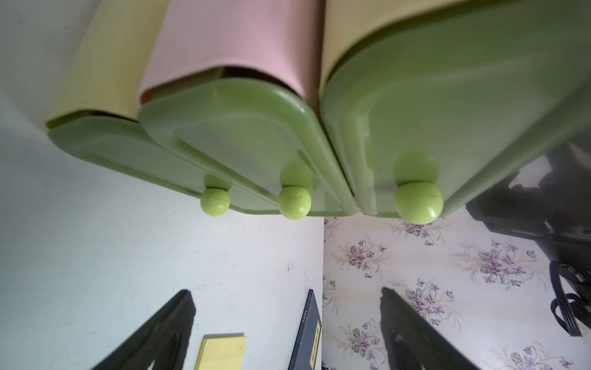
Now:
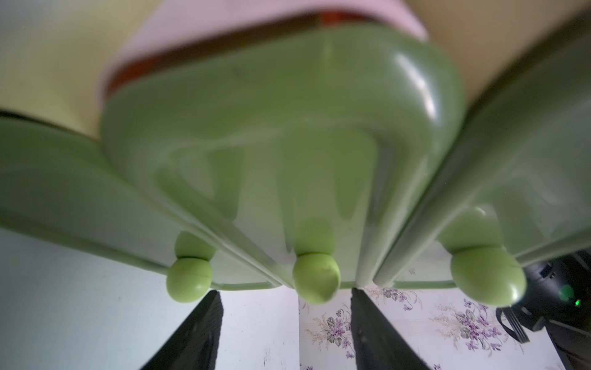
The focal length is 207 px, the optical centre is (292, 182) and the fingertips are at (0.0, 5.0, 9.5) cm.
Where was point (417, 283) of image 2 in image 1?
[389, 213]
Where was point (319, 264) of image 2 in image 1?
[293, 193]
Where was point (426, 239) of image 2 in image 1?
[362, 176]
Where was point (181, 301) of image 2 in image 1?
[209, 215]
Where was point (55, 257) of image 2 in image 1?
[136, 183]
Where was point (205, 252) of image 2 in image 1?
[224, 185]
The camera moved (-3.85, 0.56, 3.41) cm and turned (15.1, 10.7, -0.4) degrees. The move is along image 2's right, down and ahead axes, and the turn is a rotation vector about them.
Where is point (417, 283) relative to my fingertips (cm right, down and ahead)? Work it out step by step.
In image 1: (389, 213)
Lens distortion: small
Corrected for the turn = (389, 213) rotated by (-15.1, -10.7, 0.4) degrees = (350, 269)
Shift in x = 350 - 417 = -67 px
Pixels from centre = 350 - 292 = 58 px
Depth = (focal length * move right - pixels from centre * move ahead) / shift = (207 * (-3.85) - 58 * 3.41) / (-67) = (-796.95 - 197.78) / (-67) = -994.73 / (-67) = 14.8 cm
Right of the camera ~ 8.9 cm
Down from the camera ~ 6.8 cm
Offset = (right, down, depth) - fingertips = (8.9, 6.8, 14.8) - (0.0, 5.0, 9.5) = (8.9, 1.8, 5.3) cm
Between the fingers? no
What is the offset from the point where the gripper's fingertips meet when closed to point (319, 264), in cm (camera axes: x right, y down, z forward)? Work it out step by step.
In image 1: (293, 193)
Lens distortion: small
Corrected for the turn = (293, 193) rotated by (-15.1, -10.7, 0.4) degrees = (252, 251)
Shift in x = 252 - 319 = -67 px
Pixels from centre = 252 - 292 = -40 px
Depth = (focal length * move right - pixels from centre * move ahead) / shift = (207 * (-3.85) - (-40) * 3.41) / (-67) = (-796.95 - (-136.4)) / (-67) = -660.55 / (-67) = 9.9 cm
Right of the camera ~ 1.3 cm
Down from the camera ~ 3.6 cm
Offset = (right, down, depth) - fingertips = (1.3, 3.6, 9.9) - (0.0, 5.0, 9.5) = (1.3, -1.4, 0.4) cm
Between the fingers? maybe
